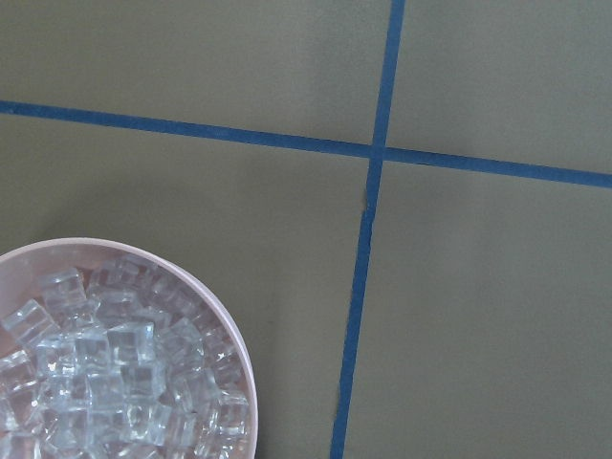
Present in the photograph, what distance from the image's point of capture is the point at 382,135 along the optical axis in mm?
338

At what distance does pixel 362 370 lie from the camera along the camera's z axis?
33.7 cm

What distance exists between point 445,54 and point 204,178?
207 mm

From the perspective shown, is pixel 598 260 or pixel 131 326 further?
pixel 598 260

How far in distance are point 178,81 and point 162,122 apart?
3.4cm

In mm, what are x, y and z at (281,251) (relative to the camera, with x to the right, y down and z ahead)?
(-20, 18, 340)

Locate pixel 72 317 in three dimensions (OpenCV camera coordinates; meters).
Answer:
(-0.156, 0.060, 0.293)

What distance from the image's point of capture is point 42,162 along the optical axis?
350mm

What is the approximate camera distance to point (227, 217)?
1.123 ft

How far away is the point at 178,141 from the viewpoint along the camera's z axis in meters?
0.345

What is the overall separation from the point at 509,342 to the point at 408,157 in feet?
0.522

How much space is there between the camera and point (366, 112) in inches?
13.31

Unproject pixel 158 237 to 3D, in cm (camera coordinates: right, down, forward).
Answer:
(-11.6, 0.7, 34.6)

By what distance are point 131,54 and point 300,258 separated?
0.208 m

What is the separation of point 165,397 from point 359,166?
210 millimetres

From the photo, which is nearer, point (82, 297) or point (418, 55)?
point (82, 297)

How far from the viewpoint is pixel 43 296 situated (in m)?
0.295

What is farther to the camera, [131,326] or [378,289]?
[378,289]

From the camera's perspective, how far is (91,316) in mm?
291

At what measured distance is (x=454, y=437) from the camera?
0.334 metres

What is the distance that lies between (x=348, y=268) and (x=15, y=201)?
0.269 meters
